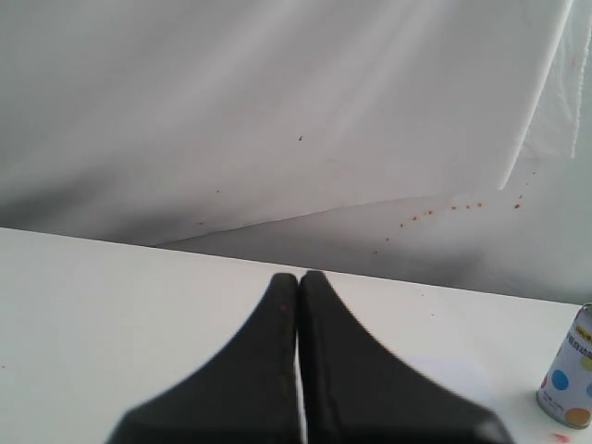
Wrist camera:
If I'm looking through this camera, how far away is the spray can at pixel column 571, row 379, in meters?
0.492
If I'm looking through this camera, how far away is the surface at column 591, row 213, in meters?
0.797
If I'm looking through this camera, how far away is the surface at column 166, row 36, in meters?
0.605
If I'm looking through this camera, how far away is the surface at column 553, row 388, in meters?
0.514
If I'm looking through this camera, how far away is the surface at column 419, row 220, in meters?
0.827
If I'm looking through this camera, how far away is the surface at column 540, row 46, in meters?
0.656
